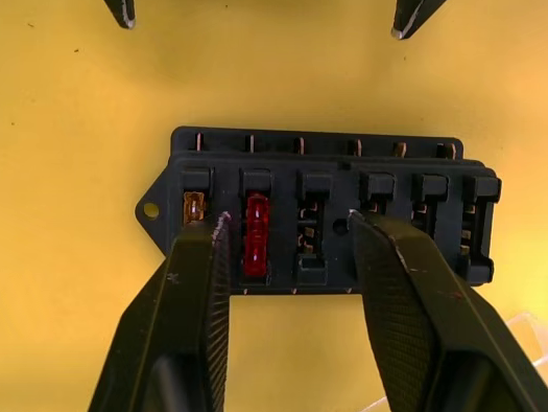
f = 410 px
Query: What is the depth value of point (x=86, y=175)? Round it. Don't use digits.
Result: eleven centimetres
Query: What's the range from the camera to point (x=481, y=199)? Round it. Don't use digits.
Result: eleven centimetres
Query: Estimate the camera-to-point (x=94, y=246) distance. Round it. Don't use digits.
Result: twelve centimetres
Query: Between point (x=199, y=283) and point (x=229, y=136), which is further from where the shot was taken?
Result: point (x=229, y=136)
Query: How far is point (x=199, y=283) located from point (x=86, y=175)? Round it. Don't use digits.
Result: seven centimetres
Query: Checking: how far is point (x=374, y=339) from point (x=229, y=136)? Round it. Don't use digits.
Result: six centimetres
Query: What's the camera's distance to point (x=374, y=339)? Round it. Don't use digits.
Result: nine centimetres
